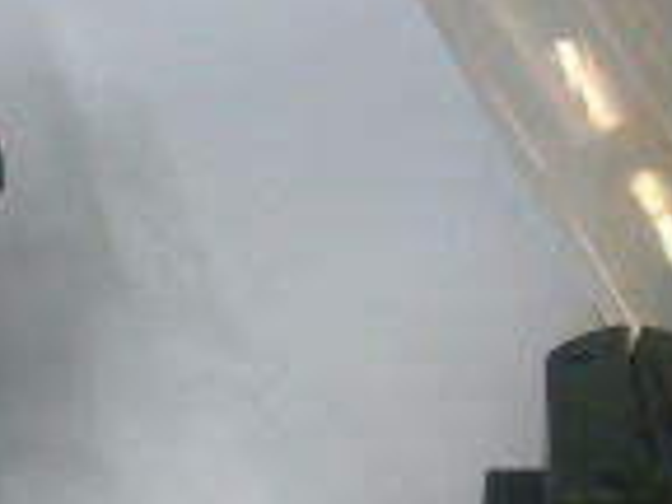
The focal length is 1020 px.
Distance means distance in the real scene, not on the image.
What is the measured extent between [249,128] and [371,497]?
0.505ft

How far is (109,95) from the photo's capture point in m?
0.423

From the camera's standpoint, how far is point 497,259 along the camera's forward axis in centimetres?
37.1

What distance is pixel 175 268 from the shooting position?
384 millimetres

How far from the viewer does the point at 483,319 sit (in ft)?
1.182

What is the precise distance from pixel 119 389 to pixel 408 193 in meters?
0.125

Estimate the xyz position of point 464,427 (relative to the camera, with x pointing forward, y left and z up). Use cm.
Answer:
(34.2, -4.4, -6.0)

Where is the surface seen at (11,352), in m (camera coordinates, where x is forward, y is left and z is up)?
(0.375, 0.109, -0.036)

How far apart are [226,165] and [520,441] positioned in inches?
6.07

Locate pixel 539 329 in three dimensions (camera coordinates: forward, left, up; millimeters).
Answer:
(357, -73, -27)

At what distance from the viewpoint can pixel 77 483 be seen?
0.349 m

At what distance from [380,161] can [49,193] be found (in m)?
0.122

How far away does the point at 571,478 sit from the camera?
82 millimetres

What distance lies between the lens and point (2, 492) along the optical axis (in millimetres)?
351

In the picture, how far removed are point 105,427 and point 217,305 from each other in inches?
2.21

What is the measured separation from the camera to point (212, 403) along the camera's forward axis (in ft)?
1.172

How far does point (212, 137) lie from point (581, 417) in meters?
0.328

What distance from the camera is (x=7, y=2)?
0.449 m
